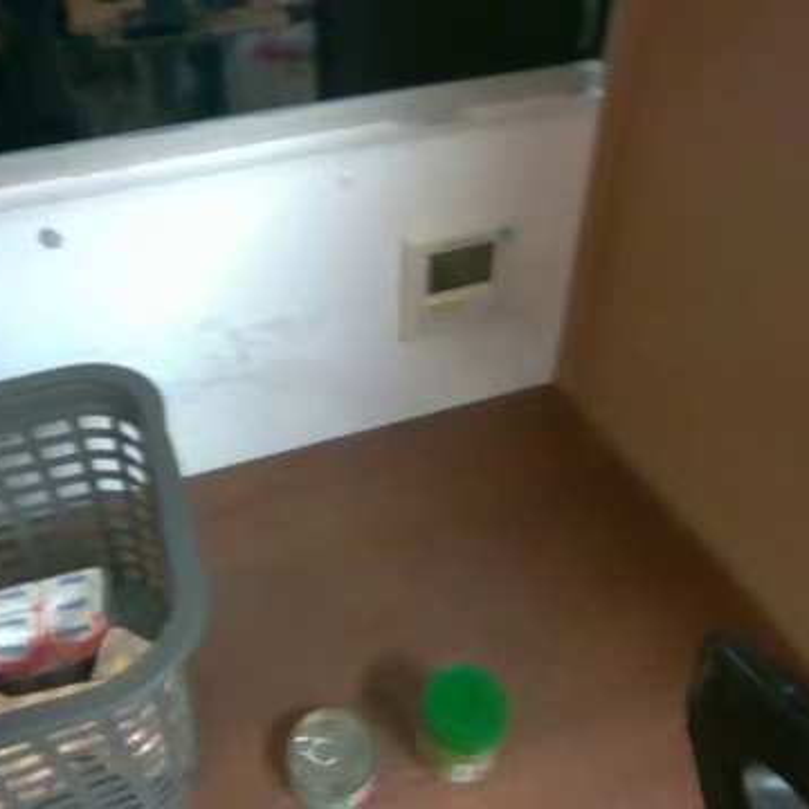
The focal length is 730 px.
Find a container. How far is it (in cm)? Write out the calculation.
Location: (466, 700)
Edge pixels: (424, 721), (507, 727)
Size in pixels = √((507 − 424)² + (727 − 721)²) = 83 px
Real size ≈ 6.3 cm
Depth = focal length × real size / size in pixels = 730 × 6.3 / 83 = 55.4 cm
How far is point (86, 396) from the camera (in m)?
0.585
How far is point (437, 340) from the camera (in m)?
0.869
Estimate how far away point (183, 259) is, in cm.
69.9
